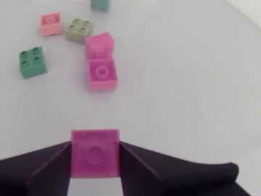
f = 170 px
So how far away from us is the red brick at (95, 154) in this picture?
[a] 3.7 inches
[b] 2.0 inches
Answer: a
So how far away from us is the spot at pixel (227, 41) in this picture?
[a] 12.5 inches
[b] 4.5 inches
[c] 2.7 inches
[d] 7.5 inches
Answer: a
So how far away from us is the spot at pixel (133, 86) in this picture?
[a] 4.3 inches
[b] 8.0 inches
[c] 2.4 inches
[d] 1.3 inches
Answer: b
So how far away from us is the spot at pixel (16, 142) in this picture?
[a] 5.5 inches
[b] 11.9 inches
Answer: a
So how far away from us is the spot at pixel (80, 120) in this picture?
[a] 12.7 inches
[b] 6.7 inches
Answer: b
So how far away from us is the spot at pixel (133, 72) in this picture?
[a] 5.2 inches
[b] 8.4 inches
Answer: b
